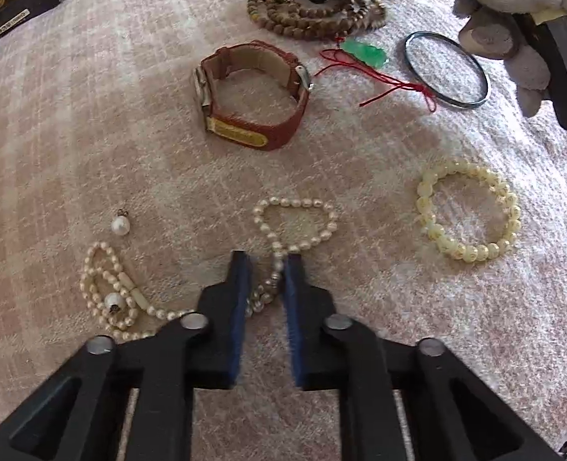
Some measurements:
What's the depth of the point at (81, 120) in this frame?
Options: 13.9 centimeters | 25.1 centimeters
13.9 centimeters
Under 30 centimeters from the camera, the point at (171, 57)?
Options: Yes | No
Yes
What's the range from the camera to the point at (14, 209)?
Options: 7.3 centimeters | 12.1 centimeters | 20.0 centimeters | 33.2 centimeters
12.1 centimeters
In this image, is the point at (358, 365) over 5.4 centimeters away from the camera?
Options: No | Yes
Yes
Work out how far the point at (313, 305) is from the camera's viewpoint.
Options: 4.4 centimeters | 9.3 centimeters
9.3 centimeters
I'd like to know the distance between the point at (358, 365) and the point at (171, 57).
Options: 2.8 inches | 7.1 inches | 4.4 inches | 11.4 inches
7.1 inches
